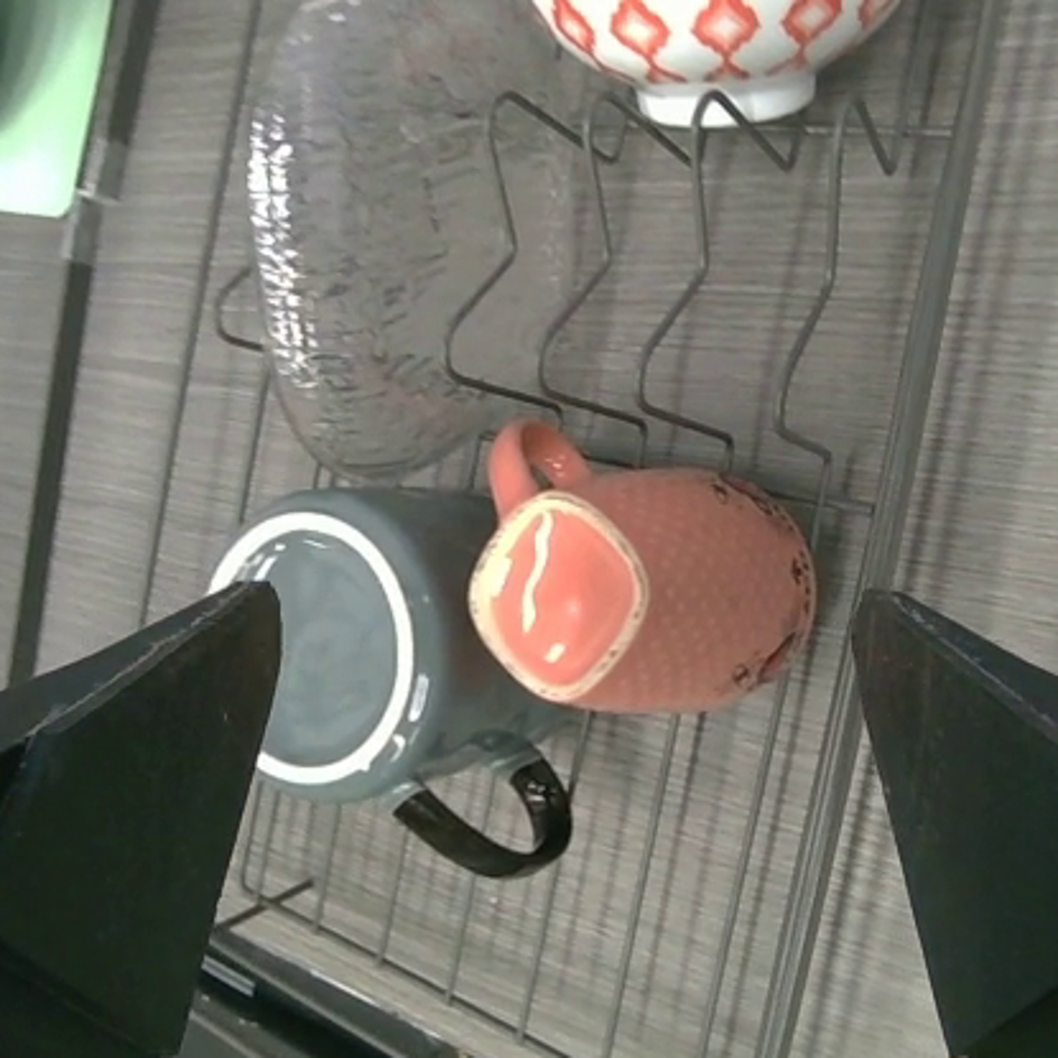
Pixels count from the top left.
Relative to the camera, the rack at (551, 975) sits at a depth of 34.2 cm.
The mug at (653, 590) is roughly 6.3 cm across.
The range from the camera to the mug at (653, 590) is 21.5 cm.
